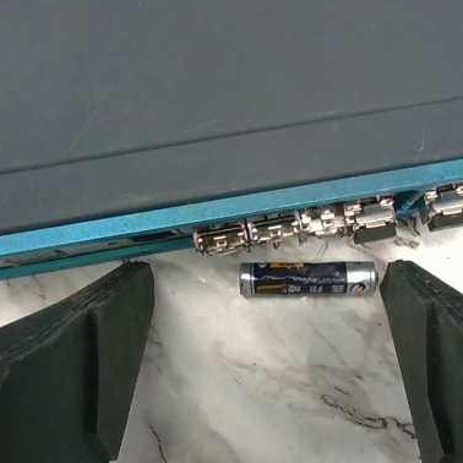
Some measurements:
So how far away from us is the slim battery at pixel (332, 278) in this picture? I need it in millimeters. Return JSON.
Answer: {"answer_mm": 149}
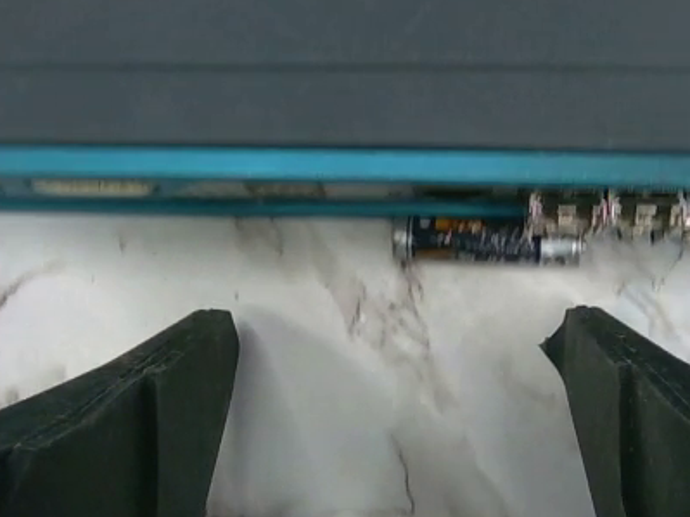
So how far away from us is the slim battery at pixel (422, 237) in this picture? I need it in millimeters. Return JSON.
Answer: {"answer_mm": 154}
